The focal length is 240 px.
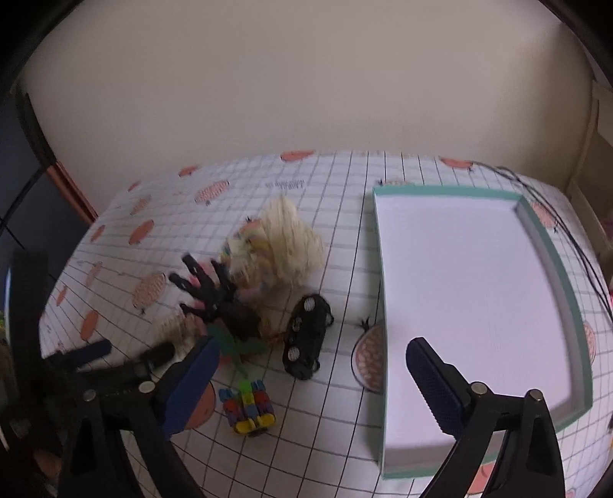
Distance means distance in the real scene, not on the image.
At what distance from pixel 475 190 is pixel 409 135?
0.758 feet

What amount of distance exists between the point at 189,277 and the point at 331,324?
0.188 meters

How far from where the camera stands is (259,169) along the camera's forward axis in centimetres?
39.3

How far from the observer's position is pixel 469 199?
247 millimetres

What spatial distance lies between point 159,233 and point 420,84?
1.800 feet

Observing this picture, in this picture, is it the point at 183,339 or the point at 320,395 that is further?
the point at 183,339

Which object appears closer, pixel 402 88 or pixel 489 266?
pixel 489 266

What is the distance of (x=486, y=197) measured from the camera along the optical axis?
0.239 meters

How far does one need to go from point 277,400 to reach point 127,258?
0.379 m

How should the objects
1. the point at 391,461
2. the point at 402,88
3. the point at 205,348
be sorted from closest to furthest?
the point at 205,348
the point at 391,461
the point at 402,88

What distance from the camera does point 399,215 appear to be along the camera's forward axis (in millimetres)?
256

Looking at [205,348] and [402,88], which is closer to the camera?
[205,348]

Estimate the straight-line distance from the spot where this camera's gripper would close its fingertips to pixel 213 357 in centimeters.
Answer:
5.6

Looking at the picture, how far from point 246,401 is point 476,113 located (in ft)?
1.830

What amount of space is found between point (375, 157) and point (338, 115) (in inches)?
5.53

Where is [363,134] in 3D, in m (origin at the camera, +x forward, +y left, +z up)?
(0.410, -0.105, 0.275)

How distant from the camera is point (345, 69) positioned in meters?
0.323

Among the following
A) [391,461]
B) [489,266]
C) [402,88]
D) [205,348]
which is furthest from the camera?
[402,88]

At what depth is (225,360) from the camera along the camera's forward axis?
0.195 metres

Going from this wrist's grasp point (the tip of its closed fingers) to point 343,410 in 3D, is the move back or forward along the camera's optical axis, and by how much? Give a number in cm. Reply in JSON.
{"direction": "forward", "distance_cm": 2.6}

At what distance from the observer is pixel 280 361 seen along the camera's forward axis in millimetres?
189

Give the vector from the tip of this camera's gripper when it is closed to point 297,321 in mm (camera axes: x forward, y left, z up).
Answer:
(55, 12, -3)

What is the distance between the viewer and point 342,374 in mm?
173

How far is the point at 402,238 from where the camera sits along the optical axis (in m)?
0.236

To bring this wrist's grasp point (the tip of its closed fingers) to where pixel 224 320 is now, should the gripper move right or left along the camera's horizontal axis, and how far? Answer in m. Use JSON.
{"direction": "left", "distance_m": 0.071}

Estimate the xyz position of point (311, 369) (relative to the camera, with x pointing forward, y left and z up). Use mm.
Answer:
(173, 0, -76)

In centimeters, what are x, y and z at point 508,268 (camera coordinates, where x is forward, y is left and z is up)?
(18.5, -20.8, 0.3)
